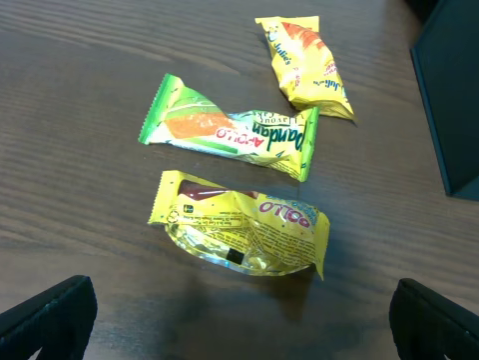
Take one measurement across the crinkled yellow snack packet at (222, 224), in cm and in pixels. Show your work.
Actual size ~ 10.3 cm
Endpoints: (153, 207), (325, 250)
Apparent size = sqrt((325 - 153)**2 + (250 - 207)**2) = 177 px
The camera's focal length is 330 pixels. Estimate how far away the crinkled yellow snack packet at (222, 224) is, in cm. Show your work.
Distance = focal length * actual size / apparent size = 330 * 10.3 / 177 = 19.2 cm
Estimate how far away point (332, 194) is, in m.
0.232
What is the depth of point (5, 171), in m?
0.216
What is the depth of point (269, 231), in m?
0.184
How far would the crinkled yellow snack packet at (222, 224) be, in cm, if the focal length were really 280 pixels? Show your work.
Distance = focal length * actual size / apparent size = 280 * 10.3 / 177 = 16.3 cm
